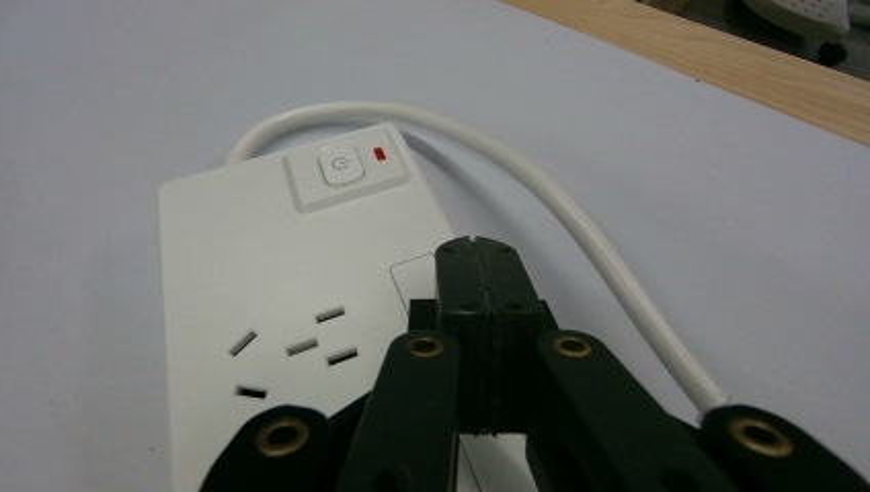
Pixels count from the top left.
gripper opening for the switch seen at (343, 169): 1.3 centimetres
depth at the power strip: 13.6 centimetres
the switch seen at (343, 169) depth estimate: 14.7 centimetres
